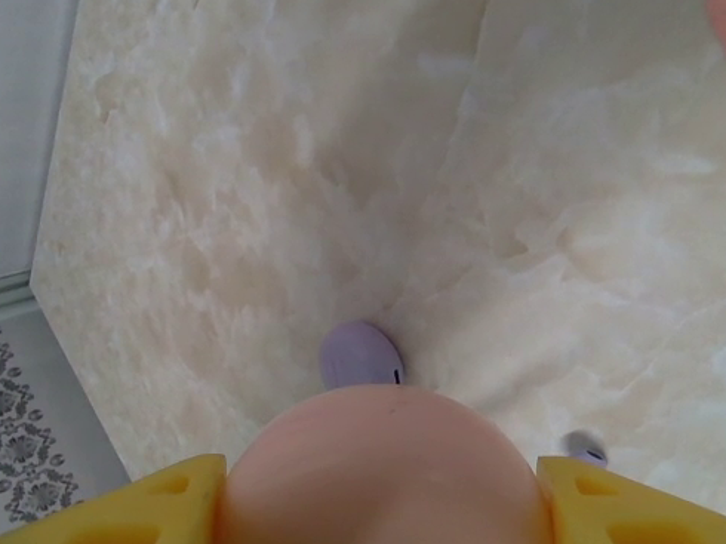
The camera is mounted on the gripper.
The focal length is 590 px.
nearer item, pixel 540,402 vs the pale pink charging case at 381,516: the pale pink charging case at 381,516
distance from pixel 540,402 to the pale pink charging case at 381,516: 17.7 centimetres
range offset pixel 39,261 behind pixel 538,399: 40.9 centimetres
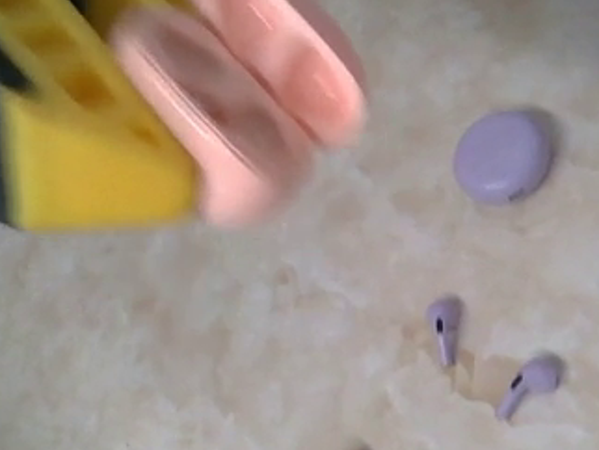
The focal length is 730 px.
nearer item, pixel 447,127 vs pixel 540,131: pixel 540,131
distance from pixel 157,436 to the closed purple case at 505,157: 26.1 centimetres
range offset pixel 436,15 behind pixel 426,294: 8.1 centimetres
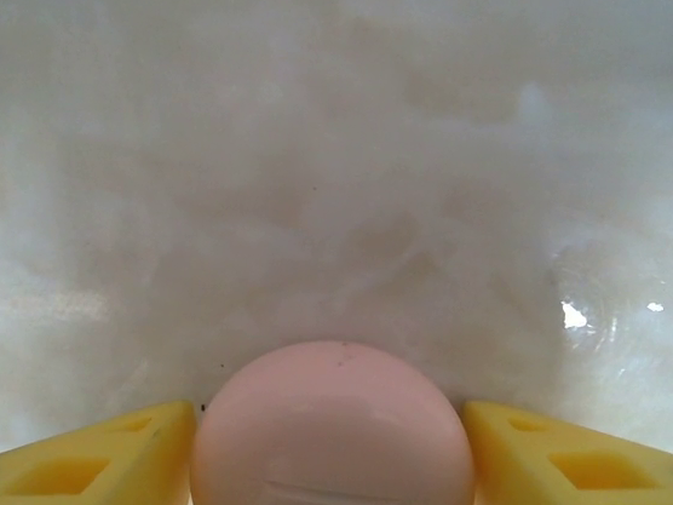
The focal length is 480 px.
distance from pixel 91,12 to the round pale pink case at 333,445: 7.8 centimetres
